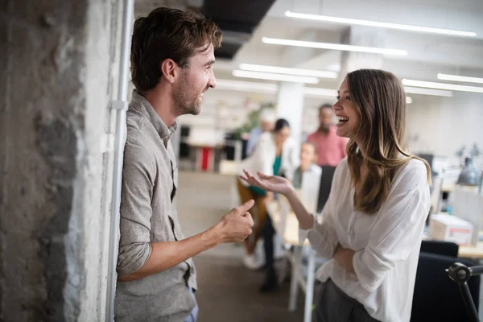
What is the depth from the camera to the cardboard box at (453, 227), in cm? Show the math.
Opposite edges: (428, 224), (472, 233)
Real span across the view ~ 33.7 cm
Apparent span = sqrt((472 - 428)**2 + (233 - 224)**2) = 45 px
Focal length ~ 380 px
Depth = focal length * real span / apparent span = 380 * 33.7 / 45 = 284.6 cm
